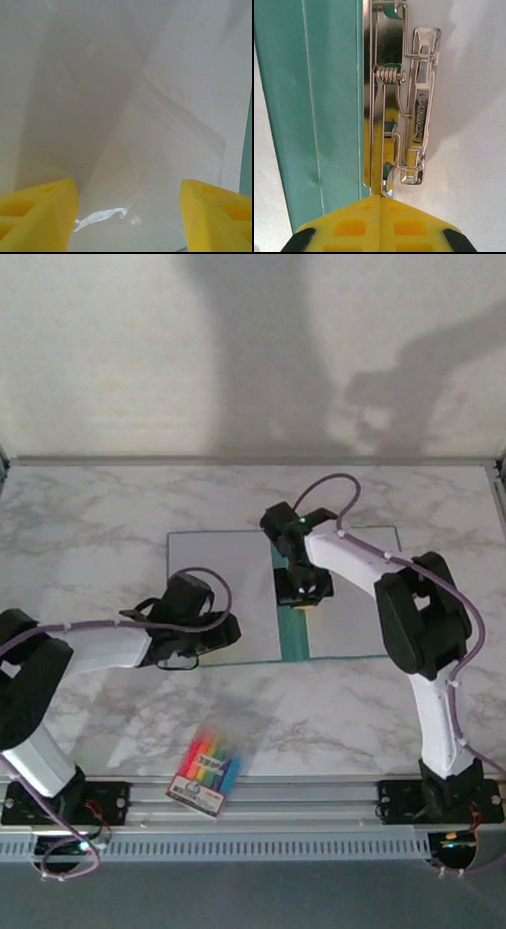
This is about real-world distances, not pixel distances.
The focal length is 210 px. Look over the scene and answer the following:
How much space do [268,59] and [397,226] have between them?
0.079 meters

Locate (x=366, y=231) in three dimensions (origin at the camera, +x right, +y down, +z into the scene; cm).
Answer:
(-0.4, 3.2, 6.2)

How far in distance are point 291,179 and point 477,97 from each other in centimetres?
9.4

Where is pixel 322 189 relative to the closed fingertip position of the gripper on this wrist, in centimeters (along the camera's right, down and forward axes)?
(-2.9, -0.5, 0.9)

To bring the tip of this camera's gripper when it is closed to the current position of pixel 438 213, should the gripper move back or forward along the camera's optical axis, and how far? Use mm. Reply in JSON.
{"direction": "forward", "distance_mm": 19}

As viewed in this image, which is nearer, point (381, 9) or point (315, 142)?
point (381, 9)

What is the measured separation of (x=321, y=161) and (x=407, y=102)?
4.9 cm

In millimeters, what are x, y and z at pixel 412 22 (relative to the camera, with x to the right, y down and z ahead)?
(12, -39, 78)

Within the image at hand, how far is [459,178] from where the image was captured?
0.340 ft

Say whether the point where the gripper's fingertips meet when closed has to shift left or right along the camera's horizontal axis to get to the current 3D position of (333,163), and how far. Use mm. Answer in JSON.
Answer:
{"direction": "left", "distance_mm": 22}

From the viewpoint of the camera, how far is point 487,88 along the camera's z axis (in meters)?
0.088

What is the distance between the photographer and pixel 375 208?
0.253 feet

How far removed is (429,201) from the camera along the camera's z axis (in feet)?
0.354

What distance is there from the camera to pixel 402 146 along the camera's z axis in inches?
3.60

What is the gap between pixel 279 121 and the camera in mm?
89

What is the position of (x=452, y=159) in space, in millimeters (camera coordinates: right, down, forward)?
(35, 16, 100)

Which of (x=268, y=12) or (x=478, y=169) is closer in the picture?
(x=268, y=12)

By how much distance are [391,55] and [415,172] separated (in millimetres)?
52

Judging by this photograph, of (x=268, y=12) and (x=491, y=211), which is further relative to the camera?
(x=491, y=211)

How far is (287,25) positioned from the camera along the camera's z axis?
0.250 feet

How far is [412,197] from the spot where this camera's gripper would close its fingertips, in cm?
2.2

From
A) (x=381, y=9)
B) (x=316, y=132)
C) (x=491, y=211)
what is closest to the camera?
(x=381, y=9)

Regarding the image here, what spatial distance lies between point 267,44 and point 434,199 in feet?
0.342

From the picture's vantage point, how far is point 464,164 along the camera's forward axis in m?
0.101

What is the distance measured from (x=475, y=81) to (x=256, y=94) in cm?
9.1

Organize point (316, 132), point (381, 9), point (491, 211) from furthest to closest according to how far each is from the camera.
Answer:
point (491, 211) → point (316, 132) → point (381, 9)

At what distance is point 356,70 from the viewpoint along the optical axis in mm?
83
